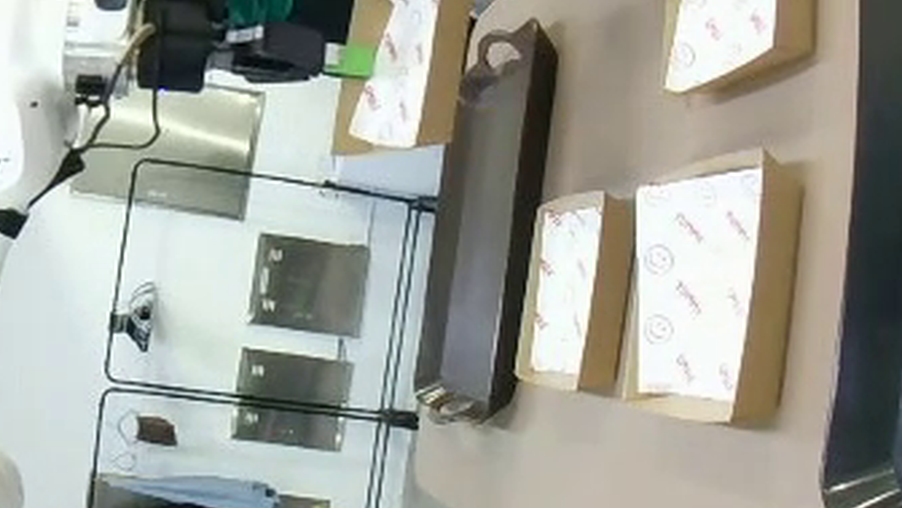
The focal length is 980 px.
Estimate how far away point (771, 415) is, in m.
0.491
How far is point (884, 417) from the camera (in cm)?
38.7
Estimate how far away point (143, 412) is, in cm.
414.3
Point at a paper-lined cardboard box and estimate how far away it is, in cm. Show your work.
Position in the image: (583, 243)
Endpoints: (563, 389), (591, 195)
Size in the image = √((591 - 563)² + (389 - 195)²) = 196 px
Real size ≈ 14.6 cm
Depth = focal length × real size / size in the image = 980 × 14.6 / 196 = 73.0 cm
